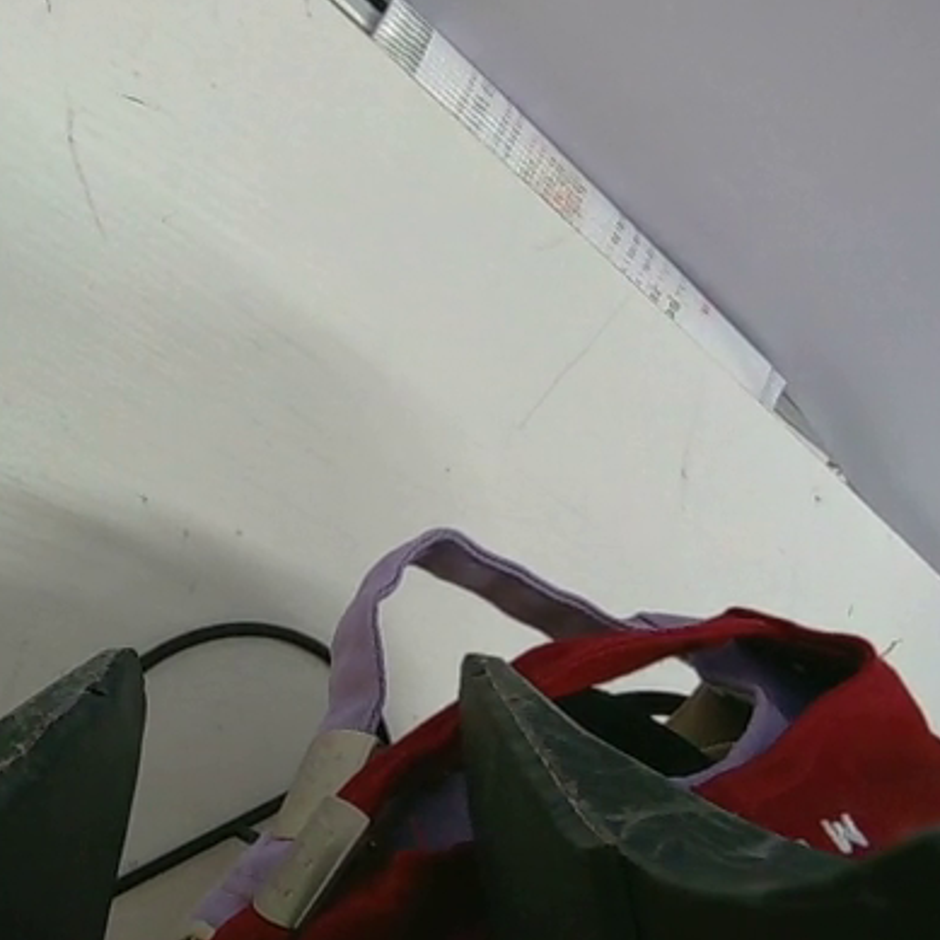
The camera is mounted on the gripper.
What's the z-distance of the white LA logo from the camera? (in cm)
Close to 13.8 cm.

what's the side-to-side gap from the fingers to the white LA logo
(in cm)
8.0 cm right, approximately.

